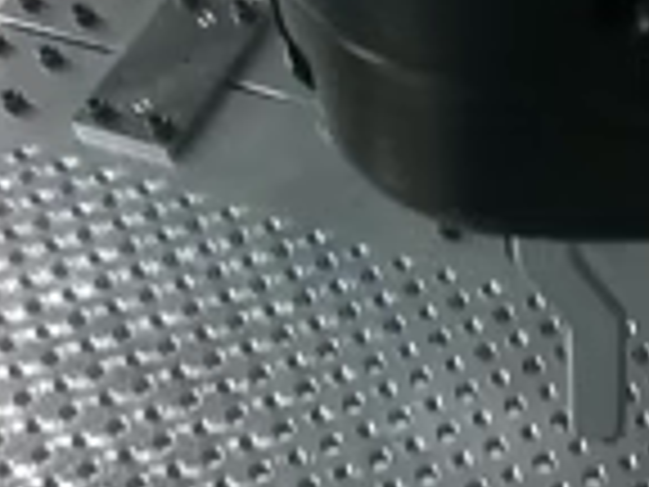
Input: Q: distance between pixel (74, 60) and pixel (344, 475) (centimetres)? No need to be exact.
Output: about 26 cm
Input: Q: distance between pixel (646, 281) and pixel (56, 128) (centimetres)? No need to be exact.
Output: about 27 cm
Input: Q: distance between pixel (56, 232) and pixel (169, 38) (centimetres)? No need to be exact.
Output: about 12 cm
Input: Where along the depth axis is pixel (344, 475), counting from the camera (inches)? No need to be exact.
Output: about 21 in
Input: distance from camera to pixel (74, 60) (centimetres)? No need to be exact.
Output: about 68 cm
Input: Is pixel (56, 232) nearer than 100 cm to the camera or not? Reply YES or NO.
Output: YES
